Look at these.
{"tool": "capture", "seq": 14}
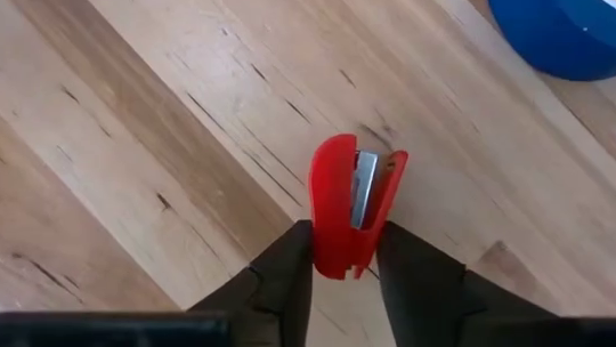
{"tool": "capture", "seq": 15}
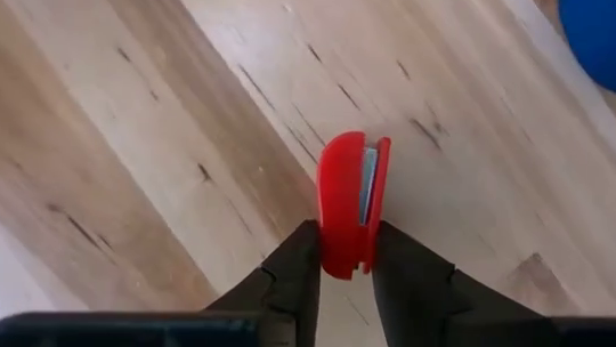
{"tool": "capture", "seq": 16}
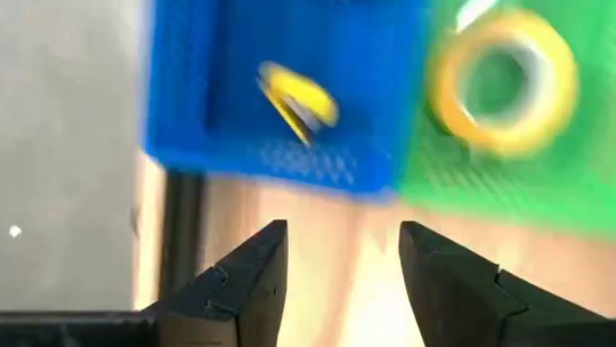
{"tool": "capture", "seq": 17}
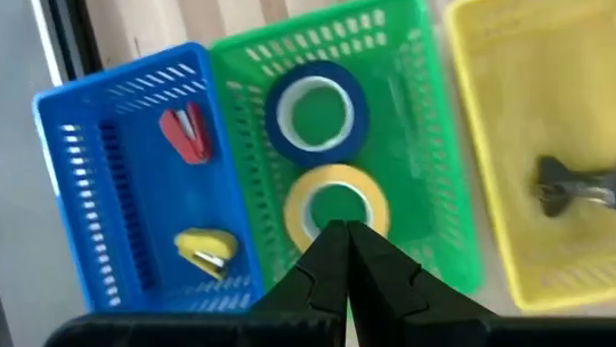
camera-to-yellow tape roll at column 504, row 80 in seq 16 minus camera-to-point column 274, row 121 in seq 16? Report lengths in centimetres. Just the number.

-3.2

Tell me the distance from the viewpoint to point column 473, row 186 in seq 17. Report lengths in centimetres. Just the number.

22.3

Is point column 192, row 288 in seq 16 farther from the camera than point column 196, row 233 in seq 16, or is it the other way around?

point column 196, row 233 in seq 16

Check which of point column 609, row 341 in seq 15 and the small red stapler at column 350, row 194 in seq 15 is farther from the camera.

small red stapler at column 350, row 194 in seq 15

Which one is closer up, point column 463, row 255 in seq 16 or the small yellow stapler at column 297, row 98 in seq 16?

point column 463, row 255 in seq 16

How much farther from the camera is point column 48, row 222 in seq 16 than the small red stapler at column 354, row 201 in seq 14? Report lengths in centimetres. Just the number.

92.6

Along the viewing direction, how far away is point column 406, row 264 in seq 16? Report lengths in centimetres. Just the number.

9.8

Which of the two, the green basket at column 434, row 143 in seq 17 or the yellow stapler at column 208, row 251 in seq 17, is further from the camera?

yellow stapler

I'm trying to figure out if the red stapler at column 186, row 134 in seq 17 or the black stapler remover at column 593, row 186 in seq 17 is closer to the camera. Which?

black stapler remover

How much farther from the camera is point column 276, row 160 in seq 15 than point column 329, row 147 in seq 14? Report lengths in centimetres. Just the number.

2.3

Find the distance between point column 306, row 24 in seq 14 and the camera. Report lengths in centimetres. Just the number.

12.6

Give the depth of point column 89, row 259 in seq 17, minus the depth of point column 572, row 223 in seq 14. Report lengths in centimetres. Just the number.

10.5

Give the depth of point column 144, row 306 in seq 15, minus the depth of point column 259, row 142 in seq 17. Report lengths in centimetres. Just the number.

-10.0

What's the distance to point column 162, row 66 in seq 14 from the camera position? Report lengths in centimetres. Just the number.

12.6

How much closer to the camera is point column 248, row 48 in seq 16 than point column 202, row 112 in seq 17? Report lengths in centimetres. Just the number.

4.2

